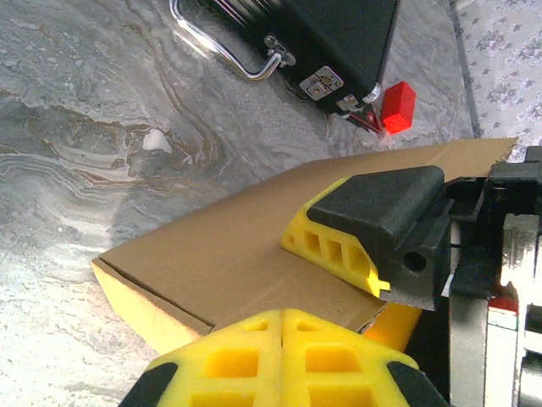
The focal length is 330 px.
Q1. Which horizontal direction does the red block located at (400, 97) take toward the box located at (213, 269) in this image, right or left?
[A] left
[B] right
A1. [A] left

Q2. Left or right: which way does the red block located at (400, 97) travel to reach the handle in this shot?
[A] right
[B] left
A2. [B] left

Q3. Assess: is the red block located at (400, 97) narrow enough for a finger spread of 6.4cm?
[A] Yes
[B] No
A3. [A] Yes

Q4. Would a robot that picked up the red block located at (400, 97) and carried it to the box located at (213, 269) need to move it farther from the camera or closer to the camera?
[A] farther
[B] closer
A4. [B] closer

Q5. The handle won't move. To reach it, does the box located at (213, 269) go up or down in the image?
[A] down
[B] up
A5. [B] up

